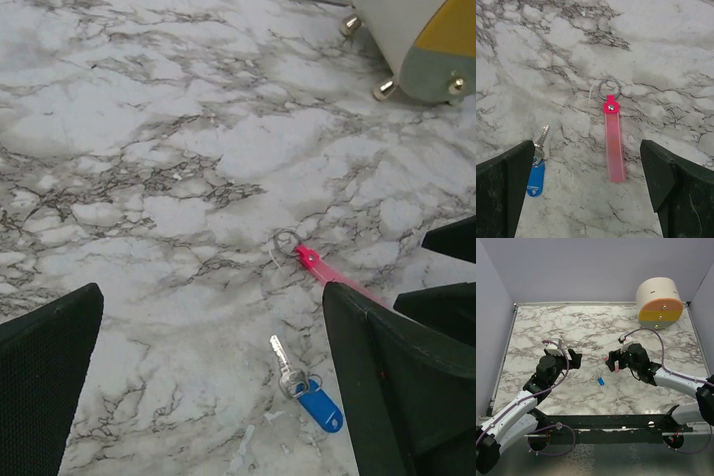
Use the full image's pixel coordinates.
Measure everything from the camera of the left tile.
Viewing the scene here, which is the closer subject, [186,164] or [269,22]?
[186,164]

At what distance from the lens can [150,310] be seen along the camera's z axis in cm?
30.3

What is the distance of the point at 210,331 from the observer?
313 millimetres

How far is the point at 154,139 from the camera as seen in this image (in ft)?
1.23

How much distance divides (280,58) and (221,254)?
0.984 feet

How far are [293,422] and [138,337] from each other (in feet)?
0.46

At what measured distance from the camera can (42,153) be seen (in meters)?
0.33

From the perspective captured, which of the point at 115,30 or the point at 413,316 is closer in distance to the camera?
the point at 413,316

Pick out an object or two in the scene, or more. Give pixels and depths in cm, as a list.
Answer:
- key (305, 389): 31.8 cm

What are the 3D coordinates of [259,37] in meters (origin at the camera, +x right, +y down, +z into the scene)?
(0.028, -0.260, 0.508)

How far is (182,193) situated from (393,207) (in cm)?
25.2

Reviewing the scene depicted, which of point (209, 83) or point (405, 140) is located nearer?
point (209, 83)

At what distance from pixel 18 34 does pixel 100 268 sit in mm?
255

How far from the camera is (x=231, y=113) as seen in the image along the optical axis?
429mm

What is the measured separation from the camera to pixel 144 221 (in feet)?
1.10

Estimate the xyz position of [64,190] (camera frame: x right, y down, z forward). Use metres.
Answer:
(-0.145, -0.039, 0.320)

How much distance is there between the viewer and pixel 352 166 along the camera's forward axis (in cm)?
46.2

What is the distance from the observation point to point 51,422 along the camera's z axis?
0.10 meters
